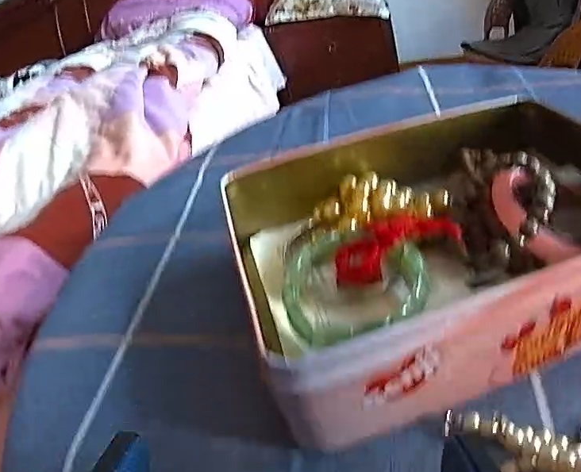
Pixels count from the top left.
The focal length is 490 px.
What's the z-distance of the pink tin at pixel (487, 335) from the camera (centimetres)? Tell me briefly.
The camera is separated from the pink tin at pixel (487, 335) by 14.6cm.

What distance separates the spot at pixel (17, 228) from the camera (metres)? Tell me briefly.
From the viewpoint of this photo, the spot at pixel (17, 228) is 0.511m away.

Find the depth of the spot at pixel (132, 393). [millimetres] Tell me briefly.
The spot at pixel (132, 393) sits 193mm from the camera.

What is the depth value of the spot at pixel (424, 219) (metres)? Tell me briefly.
The spot at pixel (424, 219) lies at roughly 0.209m from the camera.

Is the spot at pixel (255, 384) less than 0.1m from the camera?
no

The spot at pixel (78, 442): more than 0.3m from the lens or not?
no

